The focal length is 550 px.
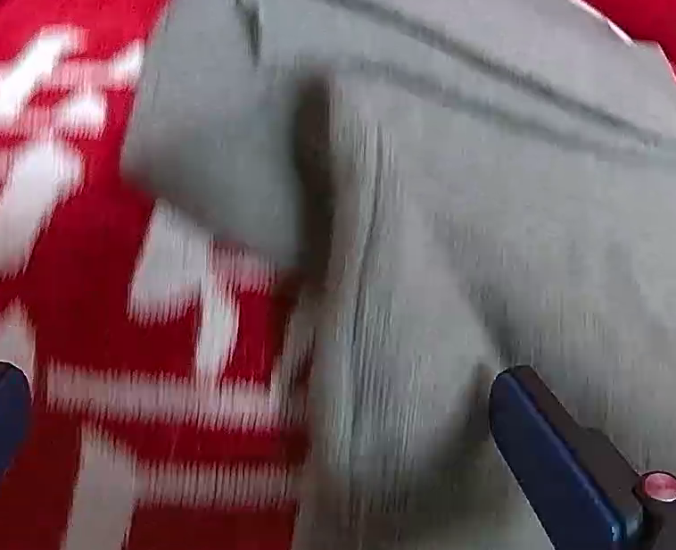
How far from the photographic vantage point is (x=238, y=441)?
13.6 cm

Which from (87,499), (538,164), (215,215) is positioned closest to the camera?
(87,499)

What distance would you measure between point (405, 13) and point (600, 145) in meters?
0.124

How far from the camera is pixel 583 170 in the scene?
0.803 feet

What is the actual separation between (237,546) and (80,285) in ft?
0.264

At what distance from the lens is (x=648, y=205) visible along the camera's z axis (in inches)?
10.22

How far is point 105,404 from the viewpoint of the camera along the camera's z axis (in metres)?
0.127

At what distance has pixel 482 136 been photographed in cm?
22.1

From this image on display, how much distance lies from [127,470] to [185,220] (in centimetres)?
7.2

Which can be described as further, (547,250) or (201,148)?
(547,250)

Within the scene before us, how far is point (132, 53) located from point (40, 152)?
5.8 centimetres

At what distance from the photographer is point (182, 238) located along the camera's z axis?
15.0 centimetres

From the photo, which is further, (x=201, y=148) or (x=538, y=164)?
(x=538, y=164)

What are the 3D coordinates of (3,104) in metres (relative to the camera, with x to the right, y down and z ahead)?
(-0.112, -0.056, 0.154)

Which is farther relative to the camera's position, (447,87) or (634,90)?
(634,90)

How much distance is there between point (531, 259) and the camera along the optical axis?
194 millimetres

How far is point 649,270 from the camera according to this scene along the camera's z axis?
0.751ft

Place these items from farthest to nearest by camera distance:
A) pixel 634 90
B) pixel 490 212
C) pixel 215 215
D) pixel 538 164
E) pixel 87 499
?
pixel 634 90 > pixel 538 164 > pixel 490 212 > pixel 215 215 > pixel 87 499

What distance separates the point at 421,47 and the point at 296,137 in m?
0.087

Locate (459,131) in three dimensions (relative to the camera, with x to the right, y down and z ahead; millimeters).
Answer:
(50, -56, 214)

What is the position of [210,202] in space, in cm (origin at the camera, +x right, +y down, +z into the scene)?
(-3.6, -2.1, 15.5)

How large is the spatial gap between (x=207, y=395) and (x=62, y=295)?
0.047 metres

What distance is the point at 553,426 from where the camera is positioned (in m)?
0.099
